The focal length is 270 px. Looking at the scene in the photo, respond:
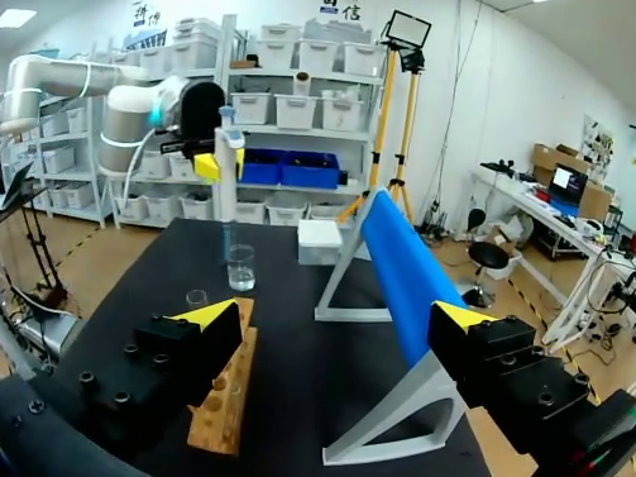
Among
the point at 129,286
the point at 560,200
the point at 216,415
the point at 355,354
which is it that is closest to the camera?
the point at 216,415

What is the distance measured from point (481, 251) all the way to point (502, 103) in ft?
5.898

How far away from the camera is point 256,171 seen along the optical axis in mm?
1827

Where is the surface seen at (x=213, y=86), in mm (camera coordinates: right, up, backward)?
(-151, 205, -307)

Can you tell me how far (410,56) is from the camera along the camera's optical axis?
1574 mm

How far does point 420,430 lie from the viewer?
0.955ft

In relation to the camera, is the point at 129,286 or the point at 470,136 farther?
the point at 470,136

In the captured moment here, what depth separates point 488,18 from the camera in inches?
63.97

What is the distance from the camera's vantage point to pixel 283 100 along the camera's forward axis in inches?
62.26

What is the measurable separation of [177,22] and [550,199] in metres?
3.084

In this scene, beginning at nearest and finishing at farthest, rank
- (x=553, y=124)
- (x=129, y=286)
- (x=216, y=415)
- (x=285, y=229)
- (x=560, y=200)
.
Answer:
(x=216, y=415) < (x=129, y=286) < (x=285, y=229) < (x=560, y=200) < (x=553, y=124)

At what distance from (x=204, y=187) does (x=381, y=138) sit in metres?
1.611

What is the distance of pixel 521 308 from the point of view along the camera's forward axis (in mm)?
1563

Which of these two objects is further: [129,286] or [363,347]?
[129,286]

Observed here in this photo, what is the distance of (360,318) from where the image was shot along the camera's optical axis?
1.644 ft

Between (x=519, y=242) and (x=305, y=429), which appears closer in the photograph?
(x=305, y=429)

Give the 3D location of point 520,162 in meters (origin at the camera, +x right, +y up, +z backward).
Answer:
(2.377, 0.837, -2.386)

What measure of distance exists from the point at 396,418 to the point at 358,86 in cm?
174.8

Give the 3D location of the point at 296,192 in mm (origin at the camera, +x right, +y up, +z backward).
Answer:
(-190, 397, -2313)

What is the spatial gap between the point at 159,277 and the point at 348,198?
203.6 cm

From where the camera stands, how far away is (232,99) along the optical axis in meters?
1.783

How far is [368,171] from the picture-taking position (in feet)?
7.684

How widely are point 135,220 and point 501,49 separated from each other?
407.3 centimetres
